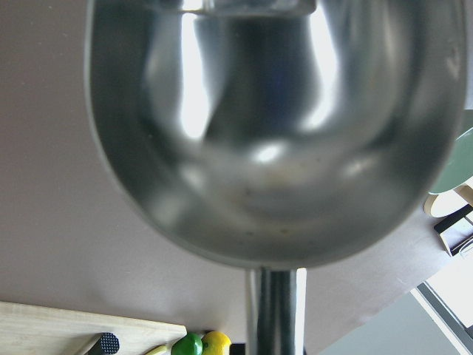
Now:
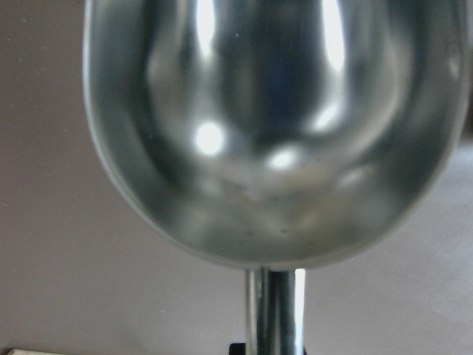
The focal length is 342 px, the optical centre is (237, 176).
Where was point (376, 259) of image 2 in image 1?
hidden
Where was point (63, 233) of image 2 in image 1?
[50, 199]
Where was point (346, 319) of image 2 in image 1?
hidden
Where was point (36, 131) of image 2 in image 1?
[43, 107]
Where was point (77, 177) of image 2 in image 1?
[74, 151]
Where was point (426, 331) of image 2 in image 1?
[344, 301]
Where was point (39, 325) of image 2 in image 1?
[13, 276]
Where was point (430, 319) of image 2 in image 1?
[349, 292]
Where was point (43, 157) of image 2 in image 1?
[45, 131]
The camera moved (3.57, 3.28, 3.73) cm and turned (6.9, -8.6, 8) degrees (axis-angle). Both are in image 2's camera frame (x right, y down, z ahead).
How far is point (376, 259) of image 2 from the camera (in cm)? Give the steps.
In image 1: hidden, so can't triangulate
Estimated depth ≈ 51.7 cm
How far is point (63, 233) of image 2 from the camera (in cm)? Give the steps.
In image 1: (50, 199)
Lens distortion: small
With the camera's turn undone = (50, 199) rotated by (-6.9, 8.6, -8) degrees = (117, 259)
Disparity in x = 117 - 63 = 54 px
Pixels from centre = 117 - 237 = -120 px
Depth = (focal length · move right - pixels from centre · move ahead) / disparity = (342 · 3.57 - (-120) · 3.73) / 54 = (1220.94 - (-447.6)) / 54 = 1668.54 / 54 = 30.9 cm
